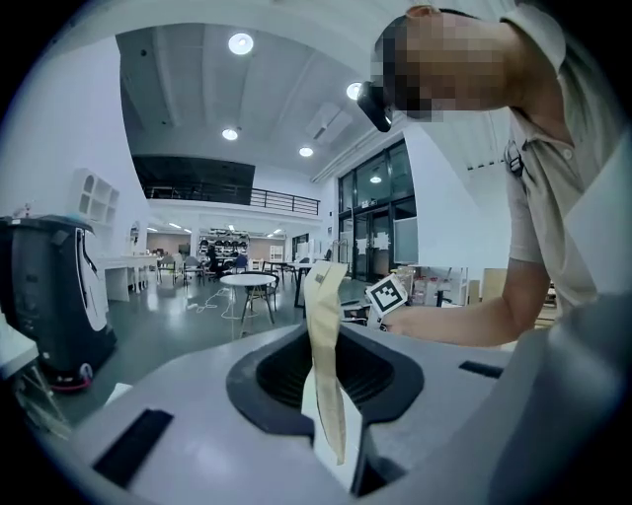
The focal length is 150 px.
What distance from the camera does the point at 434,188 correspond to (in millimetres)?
2791

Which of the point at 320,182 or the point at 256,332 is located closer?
the point at 256,332

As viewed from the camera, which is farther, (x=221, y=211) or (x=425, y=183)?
(x=221, y=211)

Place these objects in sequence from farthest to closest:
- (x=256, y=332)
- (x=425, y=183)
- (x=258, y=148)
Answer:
(x=258, y=148) > (x=425, y=183) > (x=256, y=332)

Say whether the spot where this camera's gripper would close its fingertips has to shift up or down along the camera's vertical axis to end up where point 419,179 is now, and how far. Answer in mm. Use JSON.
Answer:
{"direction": "up", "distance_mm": 1839}

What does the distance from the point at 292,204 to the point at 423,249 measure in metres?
5.464

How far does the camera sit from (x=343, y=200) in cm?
642.5

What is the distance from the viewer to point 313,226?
24.234 feet

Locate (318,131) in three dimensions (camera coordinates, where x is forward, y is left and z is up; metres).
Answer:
(4.026, -0.037, 3.807)

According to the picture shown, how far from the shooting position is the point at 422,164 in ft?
9.692

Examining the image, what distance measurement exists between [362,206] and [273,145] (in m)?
4.619

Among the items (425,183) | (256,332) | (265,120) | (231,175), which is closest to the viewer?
(256,332)

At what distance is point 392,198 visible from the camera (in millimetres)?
4149

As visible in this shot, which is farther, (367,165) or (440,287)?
(367,165)

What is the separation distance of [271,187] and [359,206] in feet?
13.143

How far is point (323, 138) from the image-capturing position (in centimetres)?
480.7

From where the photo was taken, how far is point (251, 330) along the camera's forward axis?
1536 mm

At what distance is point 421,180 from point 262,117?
567.1 cm

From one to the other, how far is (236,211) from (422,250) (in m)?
6.369

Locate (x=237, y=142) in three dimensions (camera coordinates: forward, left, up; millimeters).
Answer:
(5066, 3397, 4596)

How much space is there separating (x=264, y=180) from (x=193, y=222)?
346.2 cm

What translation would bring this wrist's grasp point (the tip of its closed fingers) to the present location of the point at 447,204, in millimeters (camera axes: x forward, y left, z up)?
(2450, -2843, 1050)

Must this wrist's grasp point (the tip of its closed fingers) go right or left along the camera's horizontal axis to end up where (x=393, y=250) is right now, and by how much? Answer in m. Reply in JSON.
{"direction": "right", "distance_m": 2.287}

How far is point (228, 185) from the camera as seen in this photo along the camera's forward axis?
5.537m

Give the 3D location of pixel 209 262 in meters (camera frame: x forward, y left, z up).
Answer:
(4.303, 3.563, -0.426)

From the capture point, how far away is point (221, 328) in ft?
4.859

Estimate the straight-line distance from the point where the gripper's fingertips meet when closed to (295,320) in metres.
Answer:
2.057
